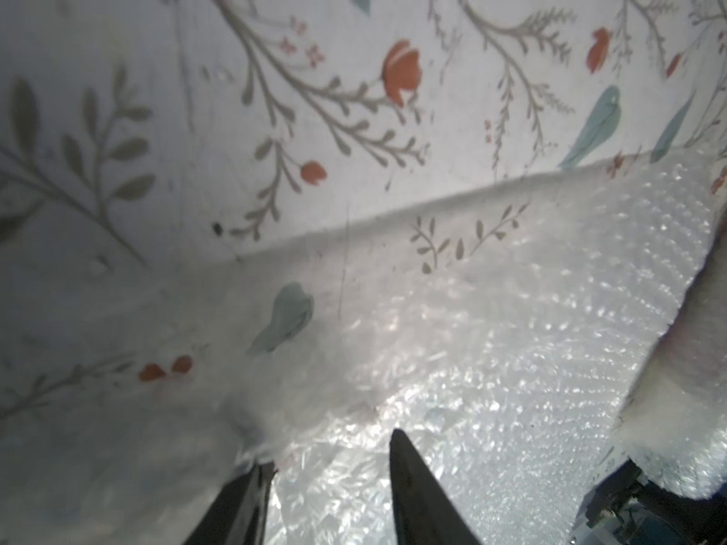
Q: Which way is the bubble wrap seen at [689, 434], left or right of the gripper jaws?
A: right
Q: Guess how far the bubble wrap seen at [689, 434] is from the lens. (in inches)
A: 9.3
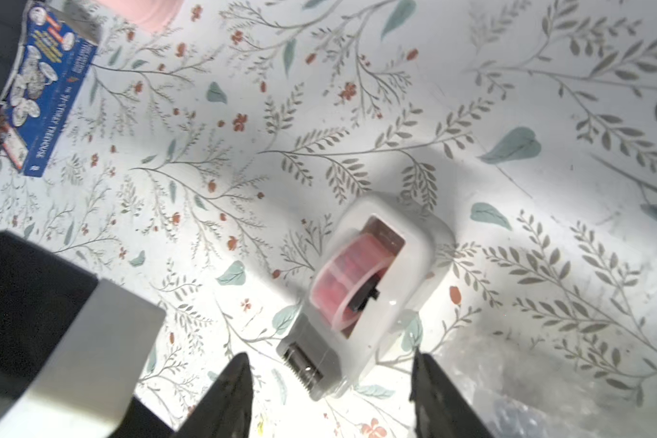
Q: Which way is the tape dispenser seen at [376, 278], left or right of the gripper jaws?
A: right
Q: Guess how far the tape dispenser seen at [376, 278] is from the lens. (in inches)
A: 6.8
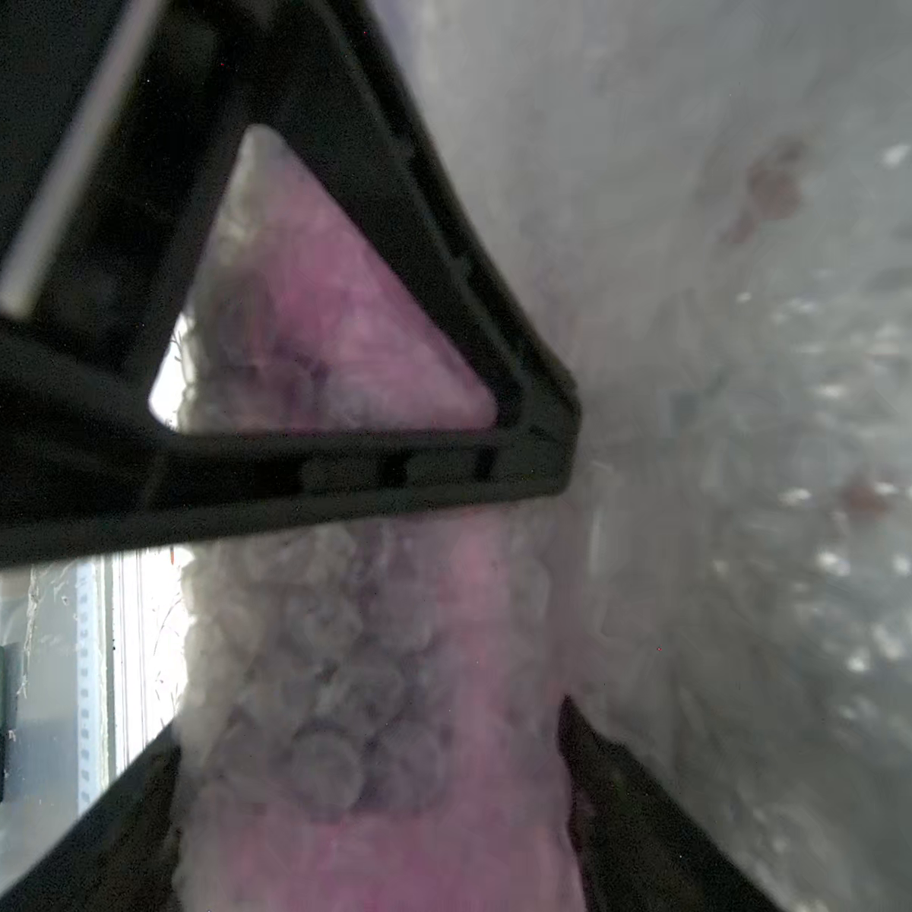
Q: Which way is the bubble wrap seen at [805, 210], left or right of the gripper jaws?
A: right
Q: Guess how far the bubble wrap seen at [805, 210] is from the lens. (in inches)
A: 3.0
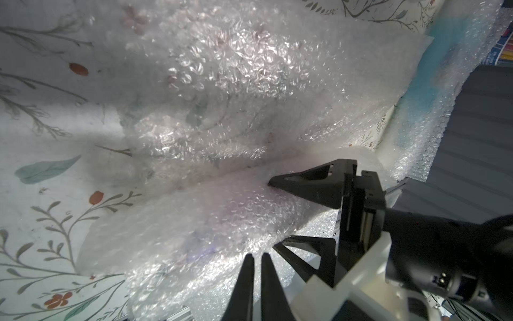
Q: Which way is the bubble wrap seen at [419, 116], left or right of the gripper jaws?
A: right
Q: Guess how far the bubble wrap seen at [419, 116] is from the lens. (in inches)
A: 12.8
